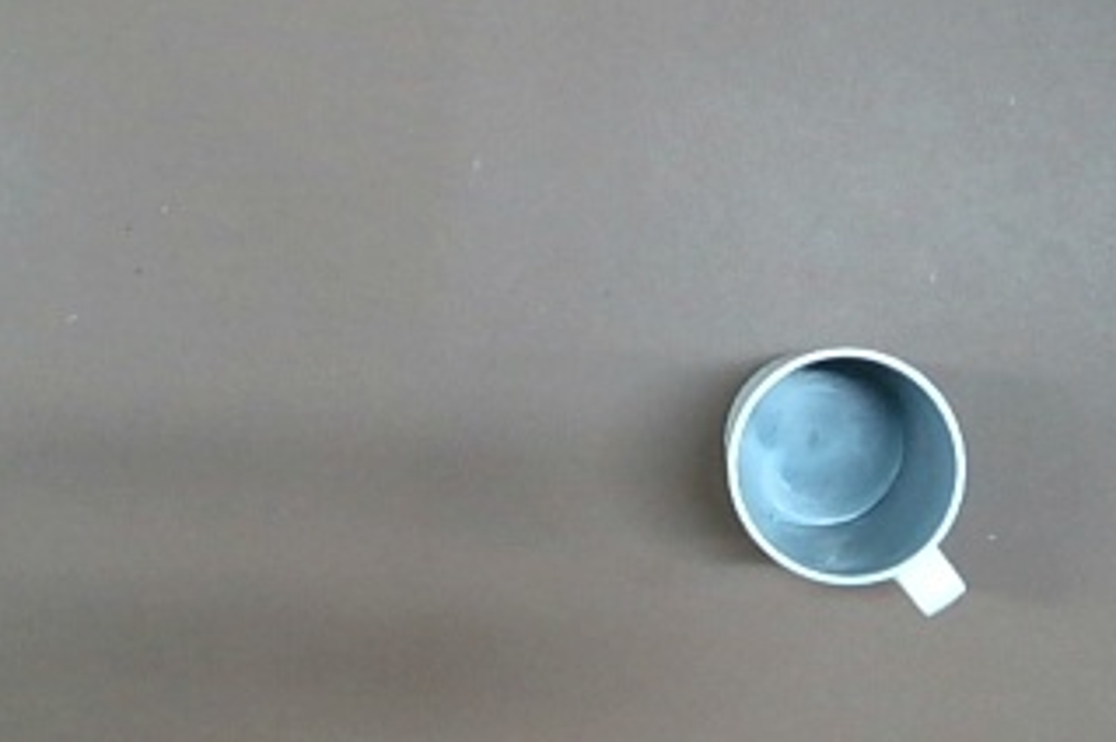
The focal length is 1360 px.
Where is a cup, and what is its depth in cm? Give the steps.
Position in the image: (848, 467)
Edges: (844, 348), (844, 586)
Size in pixels = 586 - 348 = 238 px
Actual size ~ 9.9 cm
Depth = focal length * actual size / size in pixels = 1360 * 9.9 / 238 = 56.6 cm
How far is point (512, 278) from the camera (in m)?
0.575
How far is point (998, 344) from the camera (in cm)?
56.4
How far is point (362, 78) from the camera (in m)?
0.572
